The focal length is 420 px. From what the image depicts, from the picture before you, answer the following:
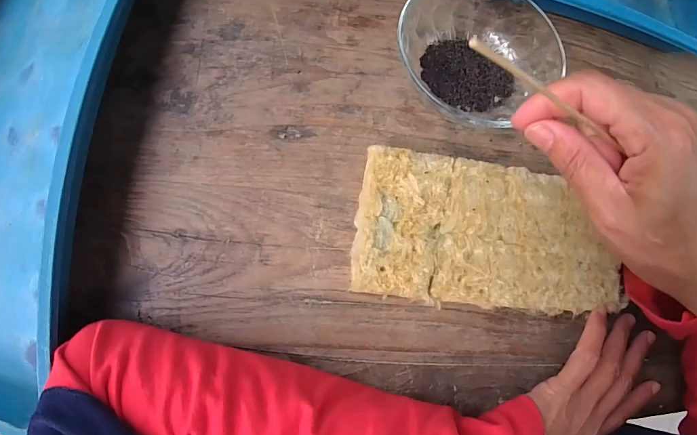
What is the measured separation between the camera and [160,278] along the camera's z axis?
0.215m

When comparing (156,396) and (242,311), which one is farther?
(242,311)

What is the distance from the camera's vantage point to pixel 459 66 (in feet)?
0.751

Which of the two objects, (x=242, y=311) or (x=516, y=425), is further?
(x=242, y=311)

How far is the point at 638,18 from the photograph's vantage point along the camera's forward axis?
19.9cm

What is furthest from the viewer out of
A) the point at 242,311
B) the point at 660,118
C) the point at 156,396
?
the point at 242,311

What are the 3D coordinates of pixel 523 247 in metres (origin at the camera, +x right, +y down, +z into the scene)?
(0.091, 0.015, 0.203)

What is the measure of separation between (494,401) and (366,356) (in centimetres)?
8.1

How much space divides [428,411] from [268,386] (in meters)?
0.077

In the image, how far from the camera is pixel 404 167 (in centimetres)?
20.7

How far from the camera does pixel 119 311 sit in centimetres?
21.1

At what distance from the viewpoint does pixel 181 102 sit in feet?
0.749

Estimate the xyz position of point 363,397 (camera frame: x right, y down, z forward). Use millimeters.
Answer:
(6, 82, 178)

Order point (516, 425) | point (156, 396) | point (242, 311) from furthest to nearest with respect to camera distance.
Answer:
point (242, 311) > point (516, 425) > point (156, 396)

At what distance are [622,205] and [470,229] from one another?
0.081m

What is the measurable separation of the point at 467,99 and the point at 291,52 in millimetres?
107

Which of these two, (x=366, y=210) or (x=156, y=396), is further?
(x=366, y=210)

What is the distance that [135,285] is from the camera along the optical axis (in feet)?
0.700

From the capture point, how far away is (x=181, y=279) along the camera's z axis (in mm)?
215

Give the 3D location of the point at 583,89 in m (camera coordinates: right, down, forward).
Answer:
(0.089, -0.051, 0.137)

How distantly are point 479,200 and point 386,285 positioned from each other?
0.213 ft

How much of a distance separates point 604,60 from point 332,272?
0.241 meters

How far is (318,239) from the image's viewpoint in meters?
0.221
